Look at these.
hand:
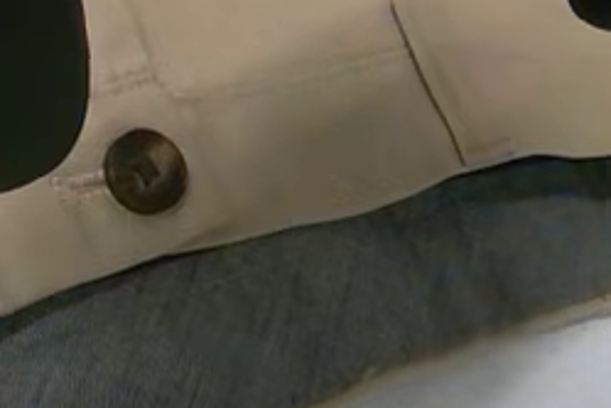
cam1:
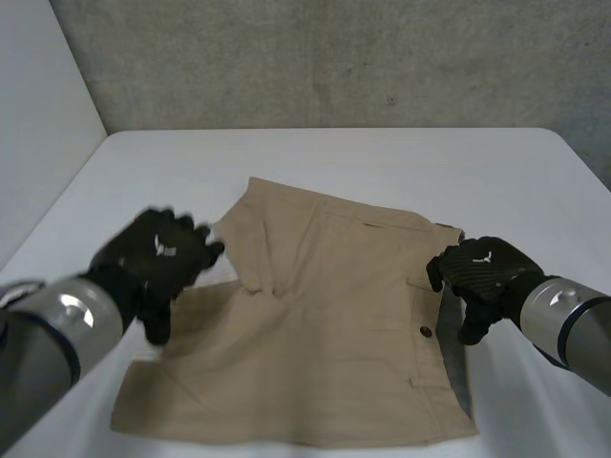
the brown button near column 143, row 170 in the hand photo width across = 1.8 cm.
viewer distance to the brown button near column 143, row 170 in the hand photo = 19.4 cm.
